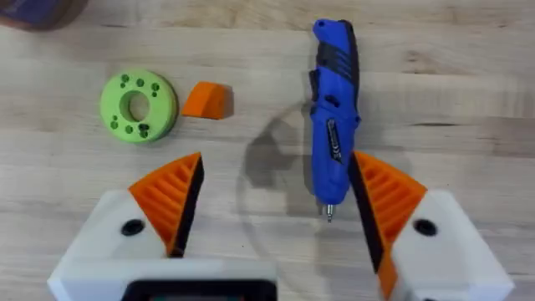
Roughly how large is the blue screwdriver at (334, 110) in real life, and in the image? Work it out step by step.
Actual span ≈ 20.0 cm
Endpoints: (333, 21), (336, 205)
Span in the image = √((336 − 333)² + (205 − 21)²) = 184 px
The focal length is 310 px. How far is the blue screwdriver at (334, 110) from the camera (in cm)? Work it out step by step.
Distance = focal length × actual span / span in the image = 310 × 20.0 / 184 = 33.7 cm
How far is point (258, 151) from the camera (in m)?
0.38
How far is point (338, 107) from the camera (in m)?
0.33
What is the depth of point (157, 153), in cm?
38.8
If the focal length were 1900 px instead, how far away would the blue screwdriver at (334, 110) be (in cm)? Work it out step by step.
Distance = focal length × actual span / span in the image = 1900 × 20.0 / 184 = 206.5 cm
